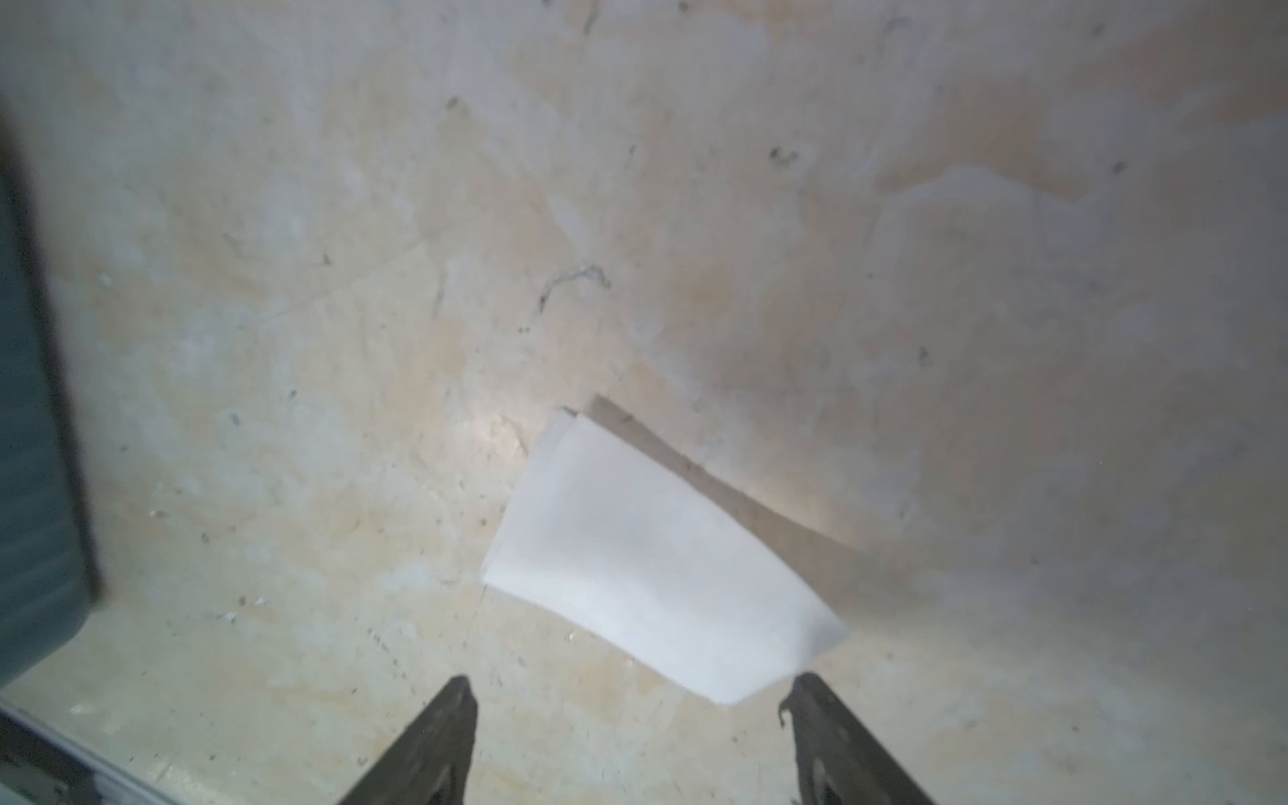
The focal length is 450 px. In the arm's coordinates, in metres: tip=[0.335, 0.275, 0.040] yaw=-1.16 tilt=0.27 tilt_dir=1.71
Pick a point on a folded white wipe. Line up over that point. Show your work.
Folded white wipe: at (655, 564)
Where the gripper would land: (665, 589)
Gap right in the picture ≈ -0.004 m
Gap up in the picture ≈ 0.007 m
Picture right, in the arm's axes = (cos(yaw), sin(yaw)) = (cos(-1.16), sin(-1.16)) = (0.399, -0.917)
Picture up, in the arm's axes = (-sin(yaw), cos(yaw)) = (0.917, 0.399)
Move = gap right * picture right + gap up * picture up = -0.004 * (0.399, -0.917) + 0.007 * (0.917, 0.399) = (0.005, 0.006) m
New position = tip + move = (0.335, 0.275) + (0.005, 0.006) = (0.340, 0.281) m
Length of the move = sqrt(0.005^2 + 0.006^2) = 0.008 m
Already lined up (within 0.02 m)? 0.008 < 0.02, so yes
